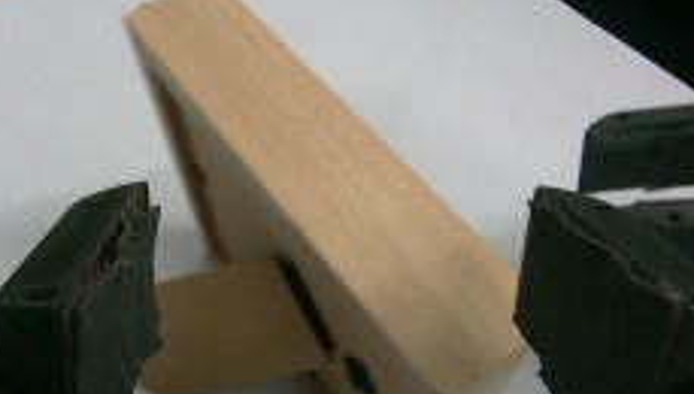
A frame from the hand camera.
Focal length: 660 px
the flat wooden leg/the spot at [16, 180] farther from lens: spot at [16, 180]
